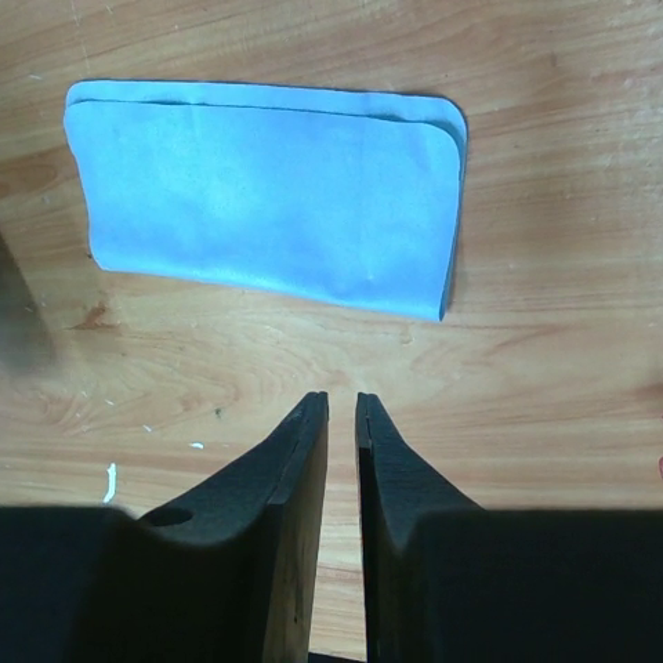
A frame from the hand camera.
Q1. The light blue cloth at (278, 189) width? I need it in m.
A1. 0.068 m.

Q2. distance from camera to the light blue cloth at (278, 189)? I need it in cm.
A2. 19.5 cm.

